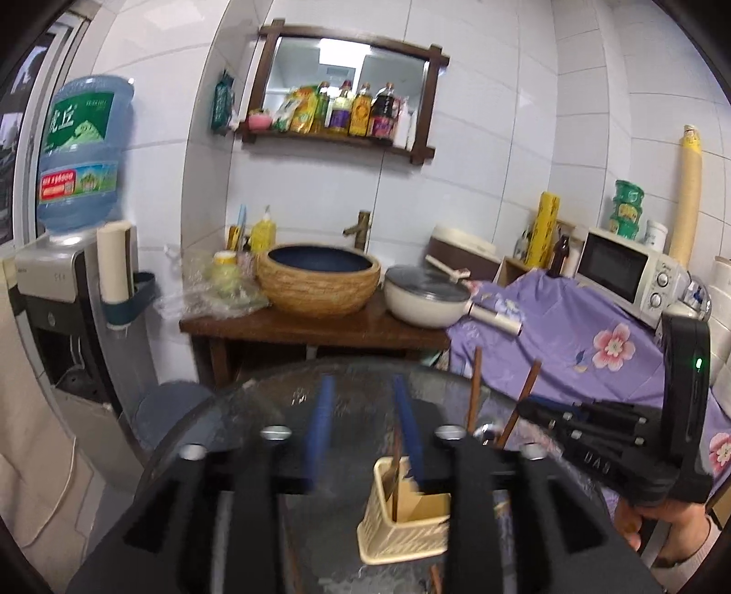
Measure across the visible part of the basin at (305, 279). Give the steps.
Actual size ≈ 35.1 cm
Opposite edges: (257, 274), (375, 287)
Apparent size = √((375 - 257)² + (287 - 274)²) = 119 px
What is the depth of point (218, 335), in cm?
69.1
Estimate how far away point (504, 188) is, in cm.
113.0
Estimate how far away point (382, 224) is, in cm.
111.7
